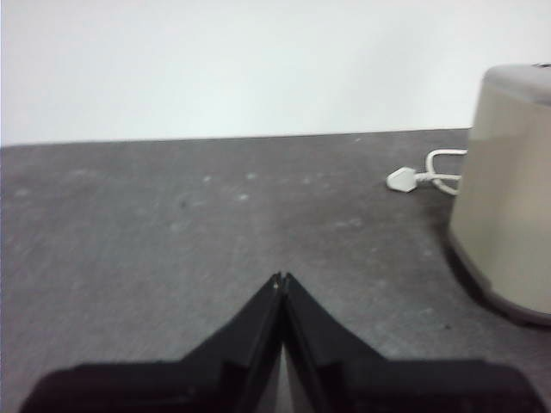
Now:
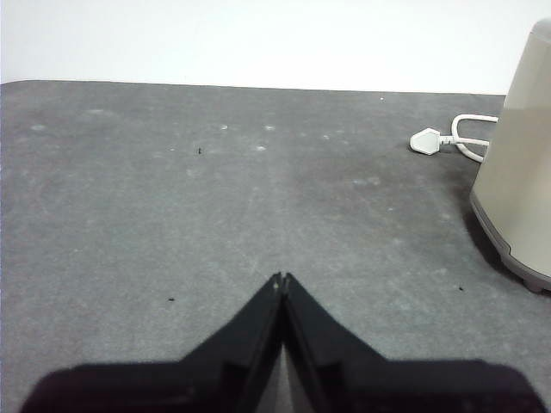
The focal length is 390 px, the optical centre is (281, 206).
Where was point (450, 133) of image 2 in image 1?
[425, 170]
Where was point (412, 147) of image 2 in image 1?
[390, 186]
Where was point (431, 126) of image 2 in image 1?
[407, 164]
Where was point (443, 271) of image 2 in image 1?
[430, 310]
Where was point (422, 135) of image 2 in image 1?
[399, 173]
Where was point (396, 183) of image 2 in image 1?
[377, 223]
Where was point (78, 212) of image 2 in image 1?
[63, 276]
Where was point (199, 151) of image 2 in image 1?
[183, 204]
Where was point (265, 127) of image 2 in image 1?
[247, 176]
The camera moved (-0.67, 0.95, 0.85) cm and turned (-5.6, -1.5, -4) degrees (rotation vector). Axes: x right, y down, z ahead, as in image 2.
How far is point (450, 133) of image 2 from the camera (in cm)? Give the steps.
In image 1: (425, 170)
Lens distortion: small
Without the rotation = (425, 170) rotated by (5.6, 1.5, 4) degrees = (442, 141)
Disparity in x = 442 - 450 = -8 px, too small to triangulate
Depth: about 57.1 cm
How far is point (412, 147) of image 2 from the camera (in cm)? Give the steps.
In image 1: (390, 186)
Lens distortion: small
Without the rotation = (390, 186) rotated by (5.6, 1.5, 4) degrees = (405, 155)
Disparity in y = 155 - 147 = 8 px, too small to triangulate
Depth: about 51.2 cm
